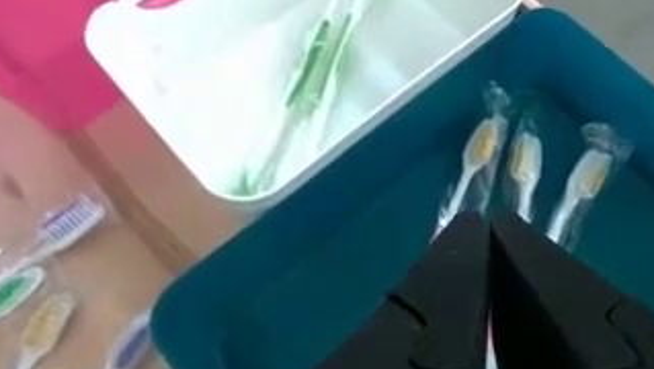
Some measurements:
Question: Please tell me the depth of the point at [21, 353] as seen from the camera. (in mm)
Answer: About 359 mm

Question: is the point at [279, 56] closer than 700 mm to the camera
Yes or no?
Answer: Yes

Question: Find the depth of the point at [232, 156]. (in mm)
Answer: About 385 mm

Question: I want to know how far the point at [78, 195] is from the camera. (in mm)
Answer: About 394 mm

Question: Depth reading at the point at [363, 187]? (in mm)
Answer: About 351 mm

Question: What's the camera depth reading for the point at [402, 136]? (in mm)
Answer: About 343 mm

